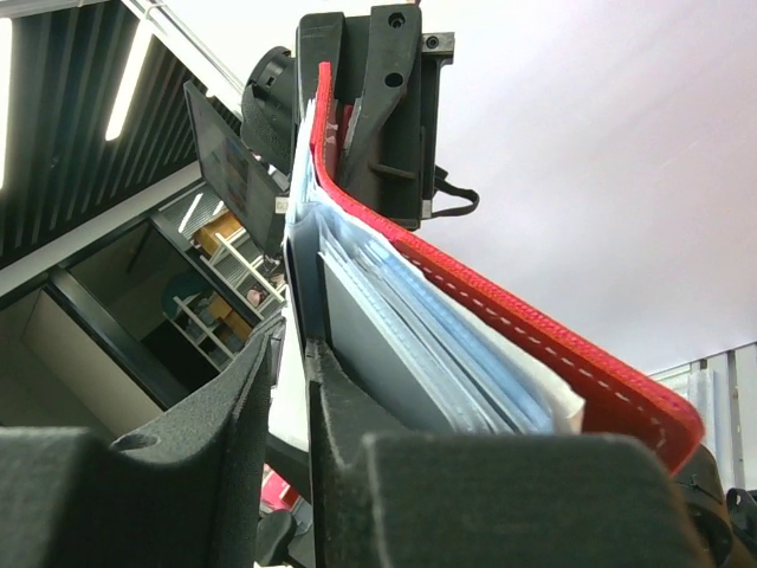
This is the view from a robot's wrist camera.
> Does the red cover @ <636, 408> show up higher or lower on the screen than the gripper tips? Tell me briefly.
In the frame, the red cover @ <636, 408> appears lower than the gripper tips.
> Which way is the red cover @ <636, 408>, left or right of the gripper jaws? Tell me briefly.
To line up with the red cover @ <636, 408>, the gripper must shift right.
